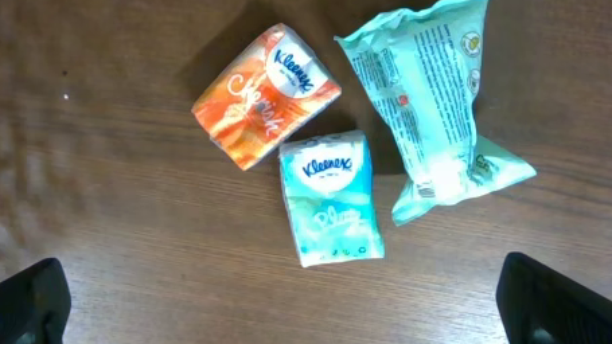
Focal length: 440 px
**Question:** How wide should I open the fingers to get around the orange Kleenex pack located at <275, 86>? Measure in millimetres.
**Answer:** 53 mm

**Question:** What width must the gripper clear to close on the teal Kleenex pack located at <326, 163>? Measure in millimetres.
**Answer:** 50 mm

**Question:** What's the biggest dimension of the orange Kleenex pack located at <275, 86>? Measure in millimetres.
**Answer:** 77 mm

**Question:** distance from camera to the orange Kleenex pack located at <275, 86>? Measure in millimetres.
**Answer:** 251 mm

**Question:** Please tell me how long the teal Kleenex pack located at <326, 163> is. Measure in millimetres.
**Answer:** 75 mm

